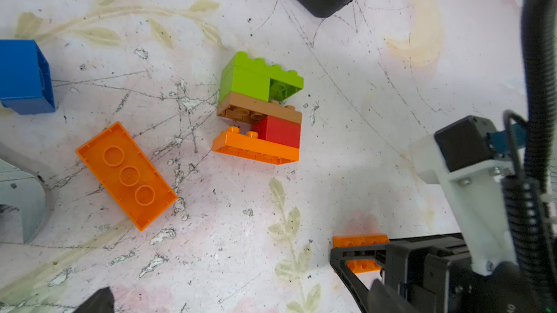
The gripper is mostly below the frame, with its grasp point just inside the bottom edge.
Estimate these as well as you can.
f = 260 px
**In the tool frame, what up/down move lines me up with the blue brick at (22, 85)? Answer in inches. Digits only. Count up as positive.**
2.1

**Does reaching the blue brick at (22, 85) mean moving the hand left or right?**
left

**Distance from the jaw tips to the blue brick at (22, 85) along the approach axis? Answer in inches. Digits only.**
3.2

